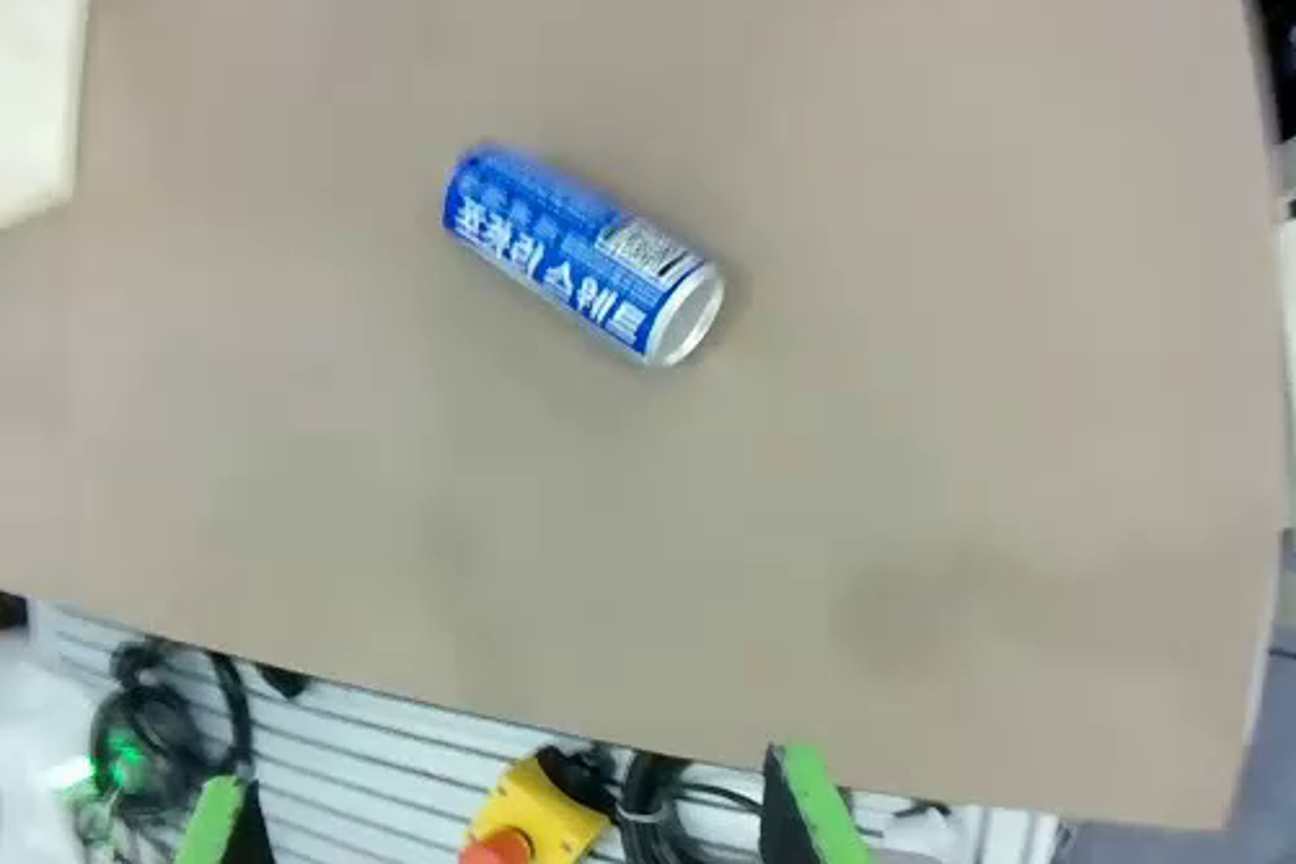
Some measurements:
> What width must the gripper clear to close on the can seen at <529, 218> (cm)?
About 5.2 cm.
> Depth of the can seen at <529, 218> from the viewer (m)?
0.396 m or so.
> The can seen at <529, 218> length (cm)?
Around 14.0 cm, longest side.
